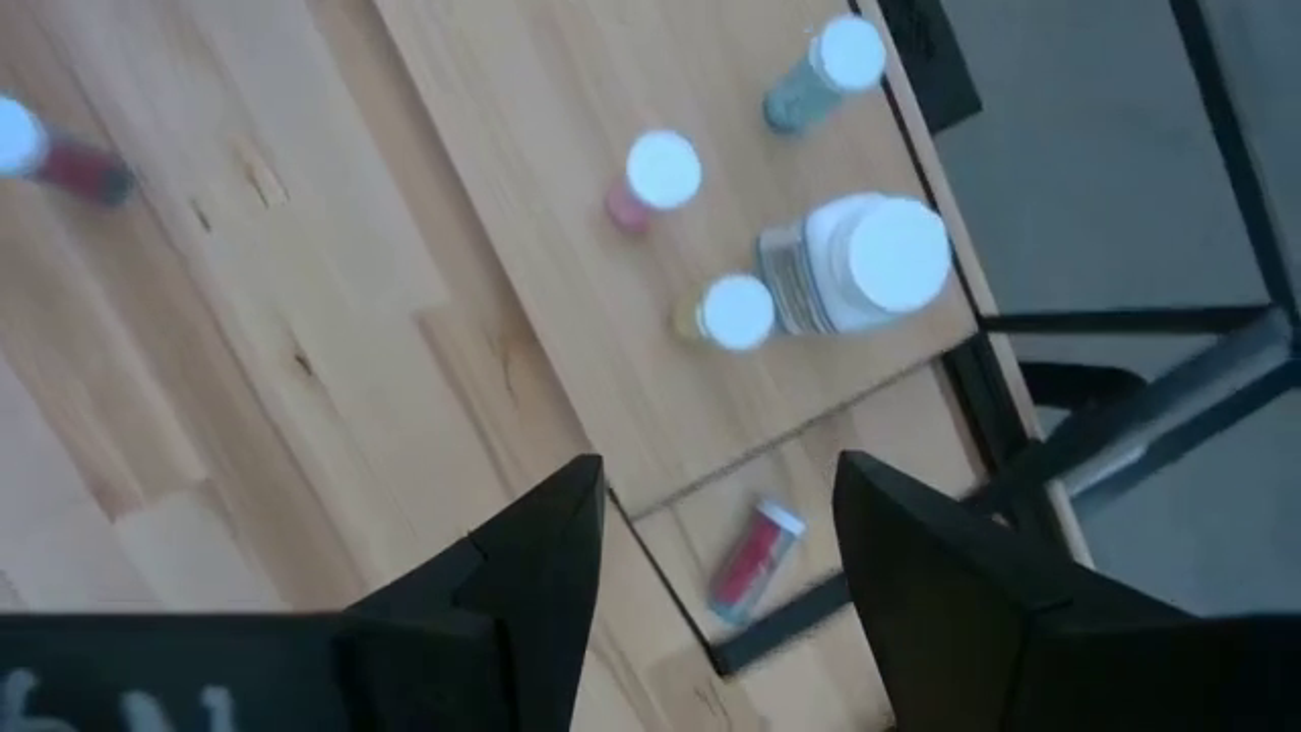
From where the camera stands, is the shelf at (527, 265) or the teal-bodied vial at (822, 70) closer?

The teal-bodied vial is in front.

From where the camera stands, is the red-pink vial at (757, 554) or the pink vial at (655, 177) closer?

The pink vial is in front.

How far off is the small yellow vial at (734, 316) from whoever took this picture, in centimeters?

Around 23.4 cm.

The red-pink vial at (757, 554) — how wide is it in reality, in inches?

Maybe 1.0 in.

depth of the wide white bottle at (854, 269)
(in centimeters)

It's about 22.2 cm away.

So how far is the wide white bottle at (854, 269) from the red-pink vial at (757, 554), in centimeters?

approx 17.5 cm

